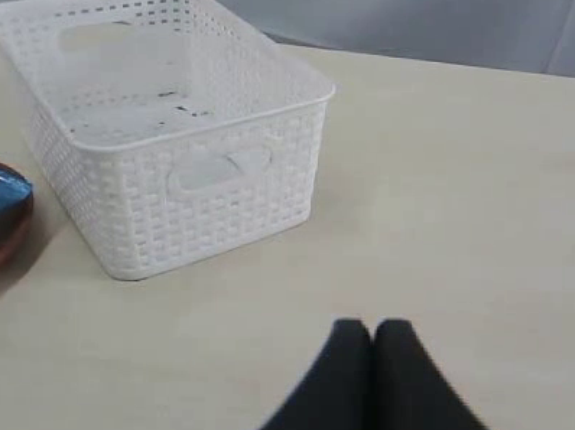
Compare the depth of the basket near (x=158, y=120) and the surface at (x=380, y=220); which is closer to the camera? the surface at (x=380, y=220)
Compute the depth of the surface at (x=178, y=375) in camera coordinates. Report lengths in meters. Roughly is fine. about 0.35 m
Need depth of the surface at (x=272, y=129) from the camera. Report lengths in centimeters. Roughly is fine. about 38 cm
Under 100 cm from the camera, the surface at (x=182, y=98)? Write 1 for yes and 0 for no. 1
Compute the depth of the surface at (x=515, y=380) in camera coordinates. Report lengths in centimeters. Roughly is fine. about 35 cm
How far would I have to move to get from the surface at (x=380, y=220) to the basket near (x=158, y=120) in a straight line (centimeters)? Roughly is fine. about 20 cm
